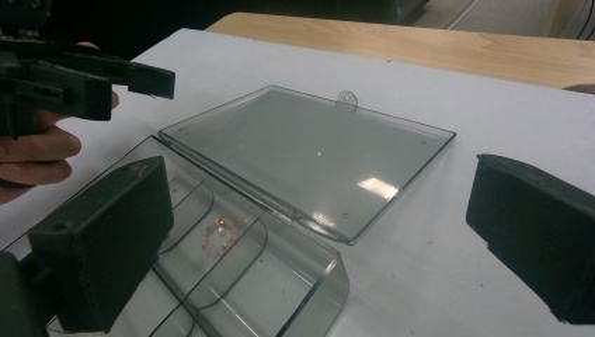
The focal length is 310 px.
> From where this photo was taken, how far away is point [284, 138]? Round it.
About 10 inches.
> Length of the straight line joining point [103, 263] and the lid @ [309, 153]? Round it.
About 7 inches.
> Point [448, 52] is how far from the camera? Round it.
About 12 inches.
> What's the difference between how far the lid @ [309, 153] is and how far point [306, 282] is from the camera? Round it.
About 3 inches.
> Where along the depth axis is point [111, 152], counting from the camera? Round it.
About 13 inches.
> Tell me how far into the scene point [14, 150] sits, measured from the camera. Round it.
About 8 inches.
> closer to camera: point [416, 212] or point [103, 263]?
Point [103, 263].
